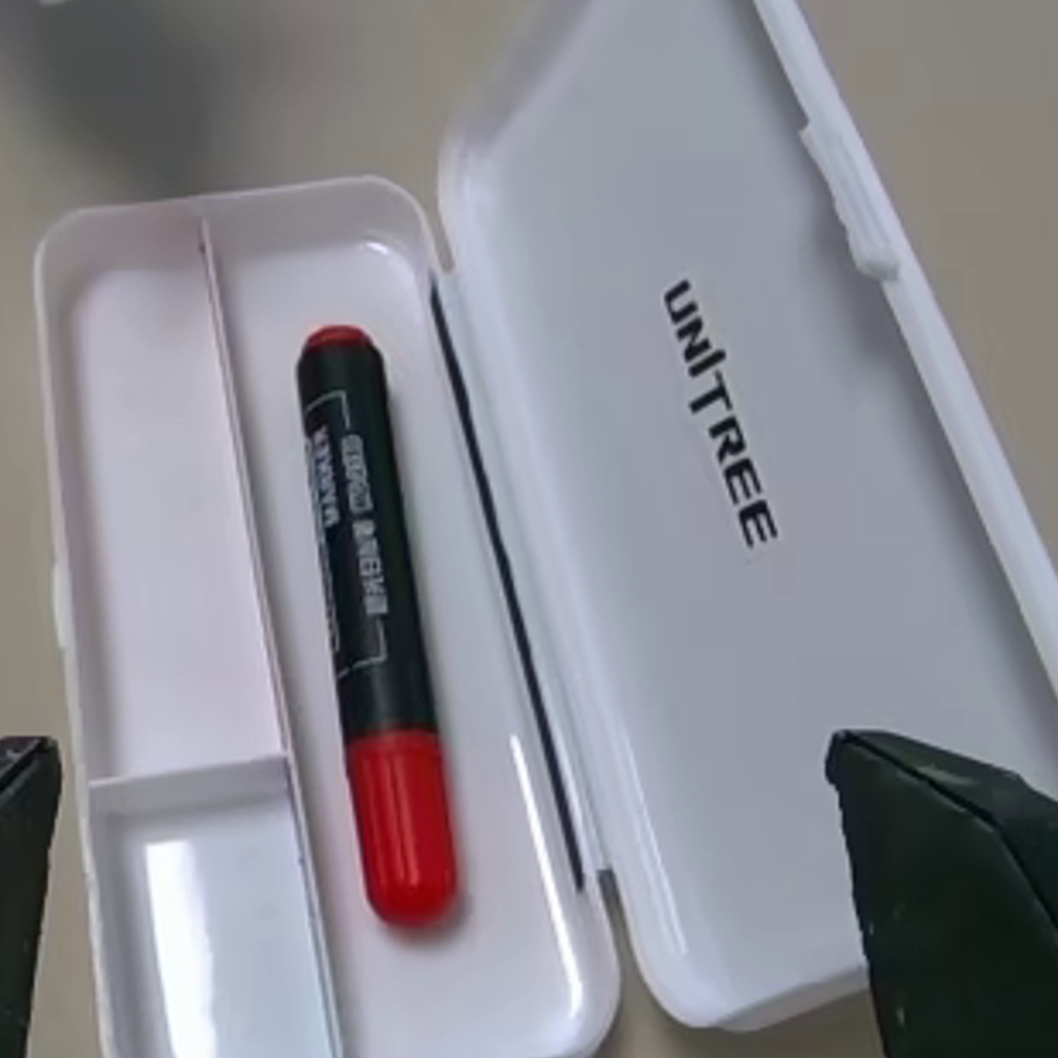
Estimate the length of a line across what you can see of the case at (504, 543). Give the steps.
Actual size ≈ 15.8 cm
Endpoints: (76, 737), (950, 342)
Apparent size = √((950 − 76)² + (737 − 342)²) = 959 px
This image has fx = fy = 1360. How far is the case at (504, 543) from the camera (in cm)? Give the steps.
Distance = focal length × actual size / apparent size = 1360 × 15.8 / 959 = 22.4 cm
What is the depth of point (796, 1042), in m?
0.235
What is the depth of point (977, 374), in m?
0.292
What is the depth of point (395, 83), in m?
0.328
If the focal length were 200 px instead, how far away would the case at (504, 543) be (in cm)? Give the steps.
Distance = focal length × actual size / apparent size = 200 × 15.8 / 959 = 3.3 cm
